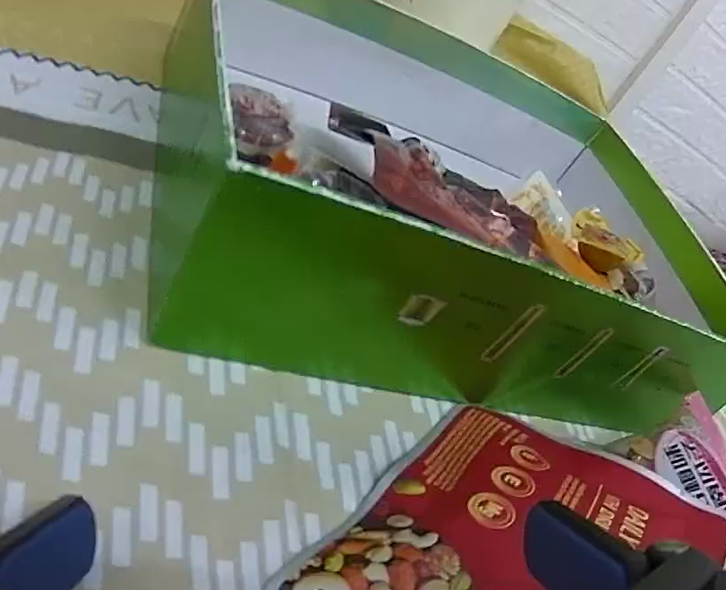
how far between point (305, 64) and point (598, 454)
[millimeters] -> They're about 252 millimeters apart.
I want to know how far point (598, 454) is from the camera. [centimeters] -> About 22.8 centimeters.
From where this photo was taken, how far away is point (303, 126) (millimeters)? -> Approximately 339 millimeters.
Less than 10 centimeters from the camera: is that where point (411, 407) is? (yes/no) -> no
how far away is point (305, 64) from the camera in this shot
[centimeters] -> Point (305, 64) sits about 35.4 centimeters away.
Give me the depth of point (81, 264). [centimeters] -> Somewhere near 20.1 centimeters.
